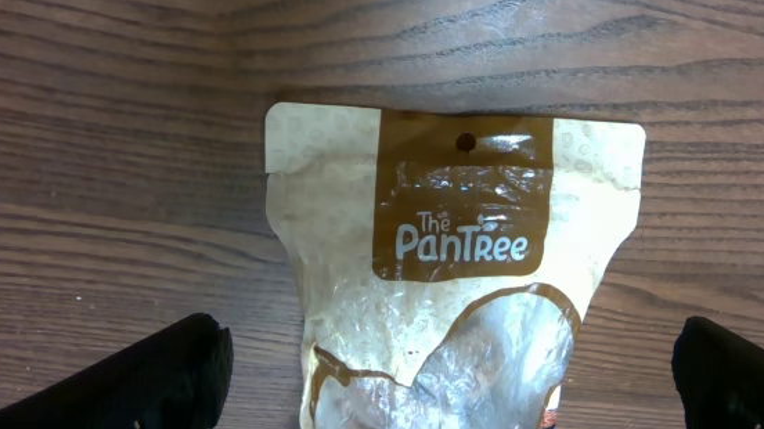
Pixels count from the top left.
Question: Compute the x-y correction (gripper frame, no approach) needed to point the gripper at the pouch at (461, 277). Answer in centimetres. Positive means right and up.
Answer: 1.0, -4.1

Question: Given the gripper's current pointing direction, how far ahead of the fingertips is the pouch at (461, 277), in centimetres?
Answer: 7.3

